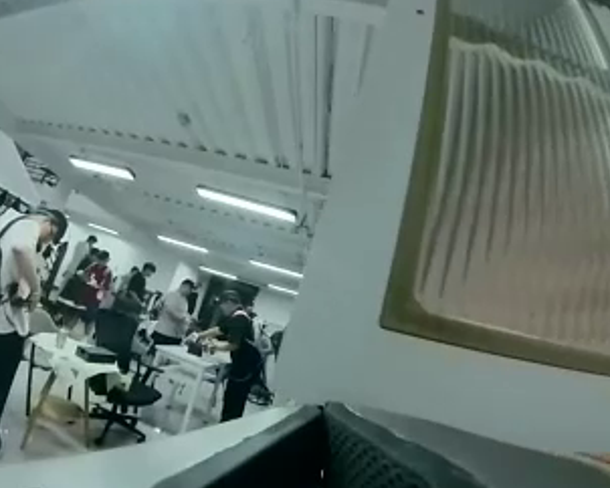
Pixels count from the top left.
Along the camera's viewing axis, the surface at (89,414) is 2.02 m out.
The z-distance from the camera to the surface at (142,5) is 1.64 m.
The camera sees the surface at (249,281) at a depth of 4.11 m.
